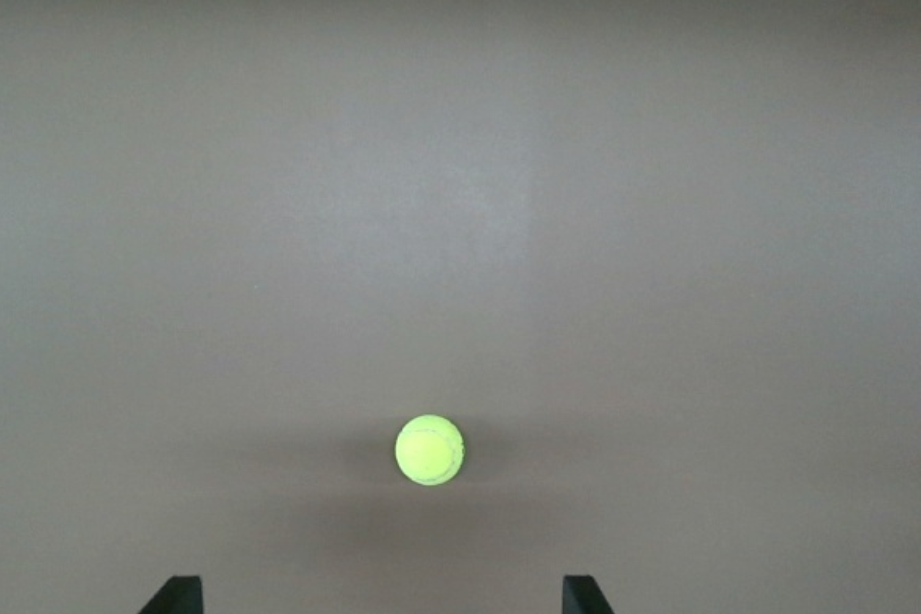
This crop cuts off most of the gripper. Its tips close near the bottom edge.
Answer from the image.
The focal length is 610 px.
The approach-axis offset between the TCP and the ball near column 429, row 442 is 39.3 cm.
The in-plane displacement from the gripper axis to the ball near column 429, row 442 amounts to 1.6 cm to the right and 5.2 cm down.
